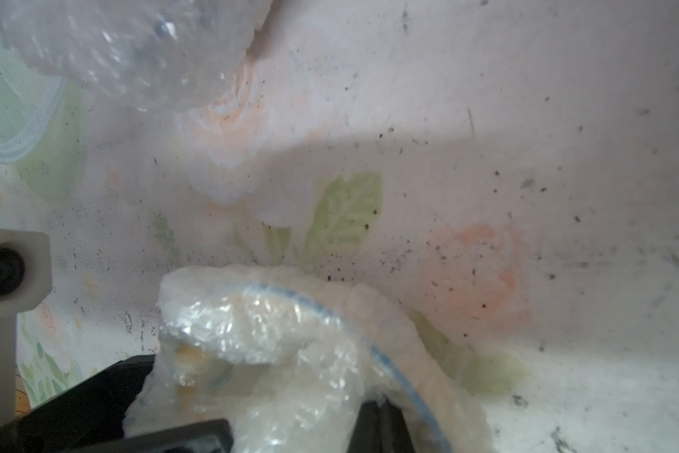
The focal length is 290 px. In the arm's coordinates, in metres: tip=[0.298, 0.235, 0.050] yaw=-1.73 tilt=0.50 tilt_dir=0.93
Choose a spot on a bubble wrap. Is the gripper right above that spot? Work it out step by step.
Bubble wrap: pixel (247, 327)
Where the gripper would land: (419, 339)
Error right in the picture ≈ -0.055 m
Error up in the picture ≈ 0.013 m
Picture right, in the arm's axes = (cos(yaw), sin(yaw)) = (cos(-1.73), sin(-1.73)) = (-0.159, -0.987)
Picture up, in the arm's axes = (-sin(yaw), cos(yaw)) = (0.987, -0.159)
Move = error right × picture right + error up × picture up = -0.055 × (-0.159, -0.987) + 0.013 × (0.987, -0.159) = (0.022, 0.052) m
Goal = tip + move = (0.298, 0.235) + (0.022, 0.052) = (0.320, 0.287) m
Length of the move = √(0.022² + 0.052²) = 0.056 m
Lined up (within 0.02 m)? 0.056 ≥ 0.02, so no
